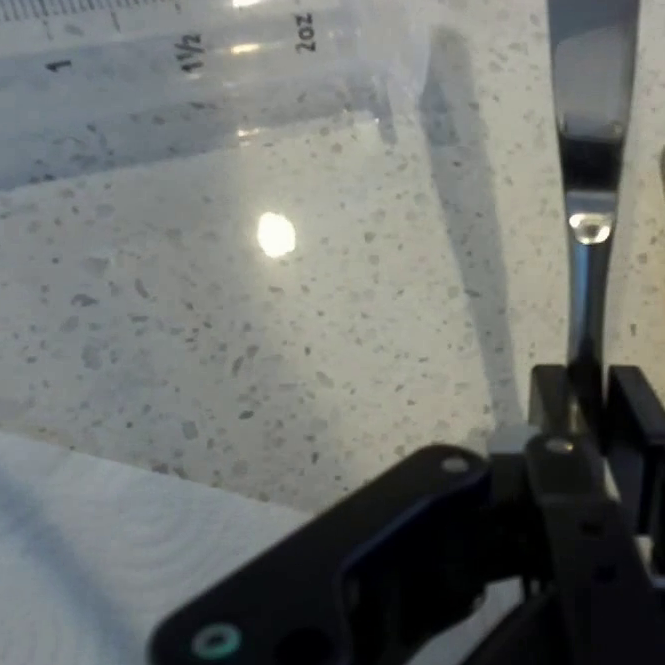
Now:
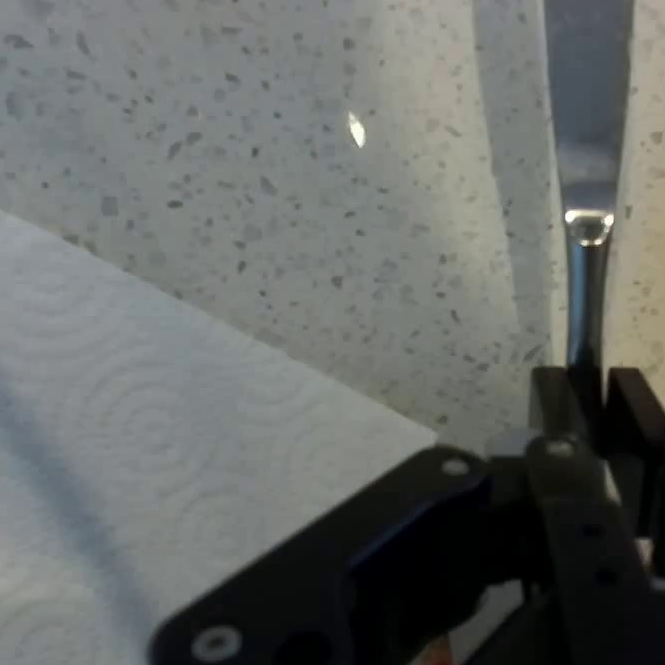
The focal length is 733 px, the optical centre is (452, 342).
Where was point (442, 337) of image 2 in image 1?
hidden
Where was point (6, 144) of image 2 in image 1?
[84, 394]
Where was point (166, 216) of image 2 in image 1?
[237, 426]
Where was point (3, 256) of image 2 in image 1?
[99, 499]
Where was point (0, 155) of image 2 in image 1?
[80, 405]
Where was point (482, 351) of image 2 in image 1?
hidden
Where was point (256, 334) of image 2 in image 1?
hidden
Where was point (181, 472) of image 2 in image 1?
hidden
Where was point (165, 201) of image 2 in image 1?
[234, 413]
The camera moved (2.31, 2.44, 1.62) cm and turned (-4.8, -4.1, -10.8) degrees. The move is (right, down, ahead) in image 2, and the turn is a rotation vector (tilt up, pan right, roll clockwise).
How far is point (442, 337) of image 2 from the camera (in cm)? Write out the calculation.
Same point in image 1: hidden, so can't triangulate
Depth by eye ≈ 17.9 cm
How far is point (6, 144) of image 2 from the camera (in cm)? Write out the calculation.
Same point in image 1: (84, 394)
Lens distortion: small
With the camera's turn undone = (84, 394) rotated by (4.8, 4.1, 10.8) degrees = (149, 269)
Disparity in x = 149 - 6 = 143 px
Pixels from centre = 149 - 452 = -303 px
Depth = (focal length · move right - pixels from centre · move ahead) / disparity = (733 · 2.31 - (-303) · 1.62) / 143 = (1693.23 - (-490.86)) / 143 = 2184.09 / 143 = 15.3 cm
